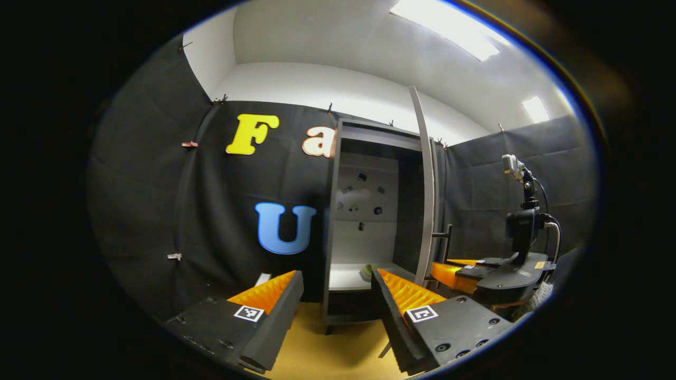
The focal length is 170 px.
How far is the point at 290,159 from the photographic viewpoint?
0.892 m

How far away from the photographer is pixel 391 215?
2.687ft

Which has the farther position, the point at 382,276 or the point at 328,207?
the point at 328,207

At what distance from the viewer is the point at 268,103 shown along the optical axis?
2.975ft

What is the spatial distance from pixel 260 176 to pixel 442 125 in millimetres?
2057

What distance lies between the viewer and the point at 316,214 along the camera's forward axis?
2.900 feet

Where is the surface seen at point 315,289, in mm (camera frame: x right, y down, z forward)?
(-124, 625, 818)

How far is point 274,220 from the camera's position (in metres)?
0.820

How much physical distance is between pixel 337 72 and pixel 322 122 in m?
1.239

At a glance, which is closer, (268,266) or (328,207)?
(328,207)

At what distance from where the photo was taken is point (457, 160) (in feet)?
3.841

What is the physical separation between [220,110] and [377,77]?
188.0 centimetres

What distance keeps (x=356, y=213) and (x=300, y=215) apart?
11.48 inches

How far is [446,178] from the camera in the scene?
124.5cm

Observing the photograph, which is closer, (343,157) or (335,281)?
(335,281)

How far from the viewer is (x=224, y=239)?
72.5cm

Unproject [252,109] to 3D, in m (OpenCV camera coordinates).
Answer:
(-0.548, -0.620, 0.871)

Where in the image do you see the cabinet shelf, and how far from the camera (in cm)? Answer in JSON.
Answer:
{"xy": [349, 277], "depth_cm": 57.5}
